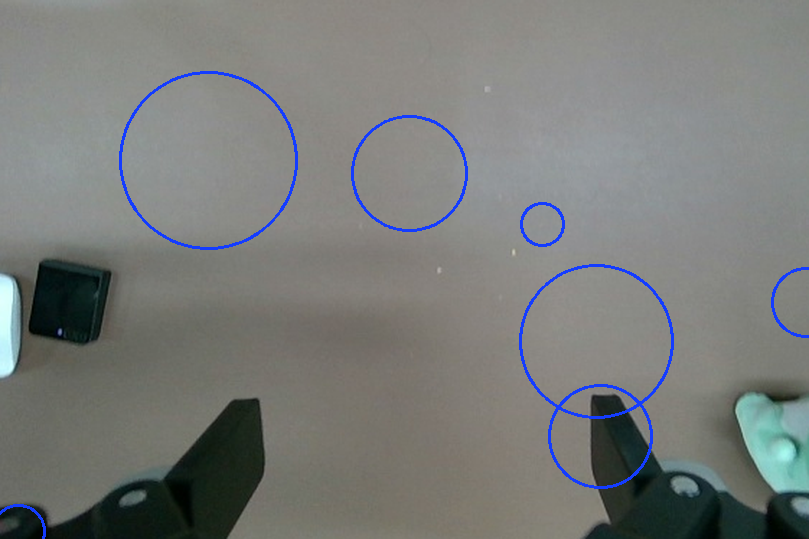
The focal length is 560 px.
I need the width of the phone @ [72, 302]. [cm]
7.7 centimetres wide.
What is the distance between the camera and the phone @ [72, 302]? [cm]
60.0 centimetres.
